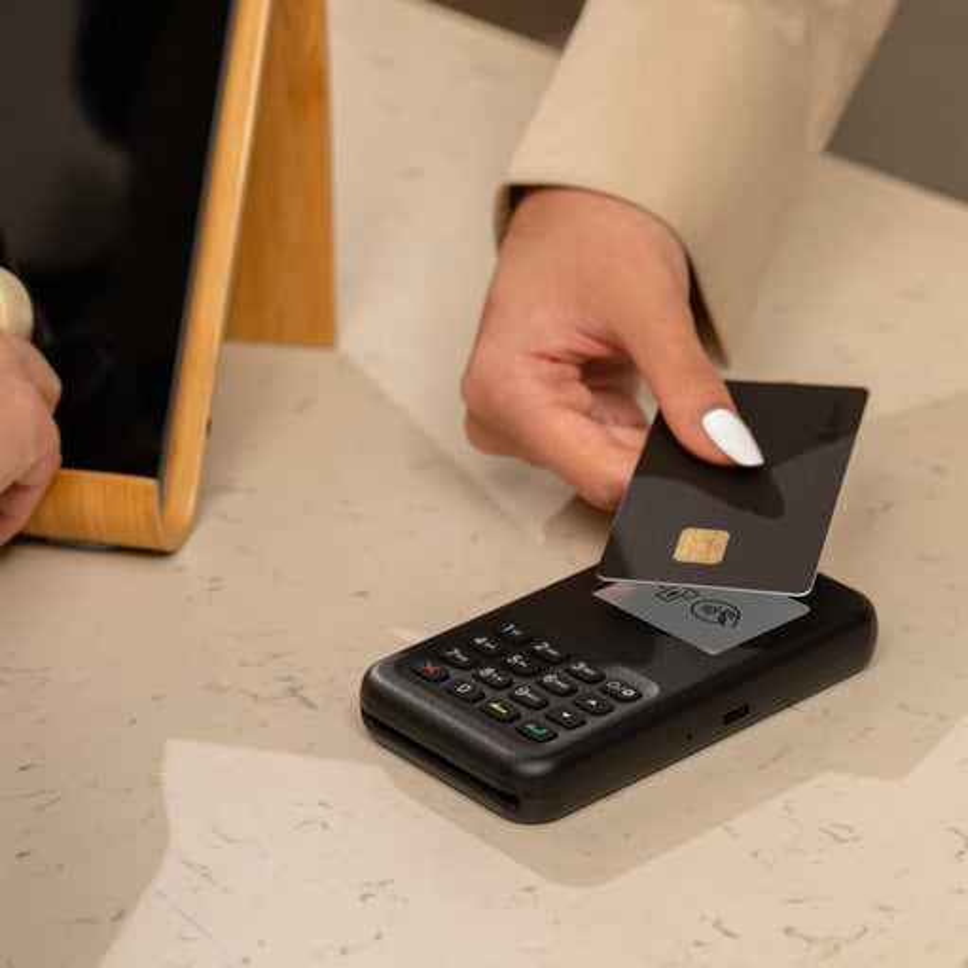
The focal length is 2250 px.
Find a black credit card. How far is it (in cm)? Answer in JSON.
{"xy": [739, 501], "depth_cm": 61.8}
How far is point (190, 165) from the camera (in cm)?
70.7
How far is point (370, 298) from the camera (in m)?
0.838
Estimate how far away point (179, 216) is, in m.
0.704
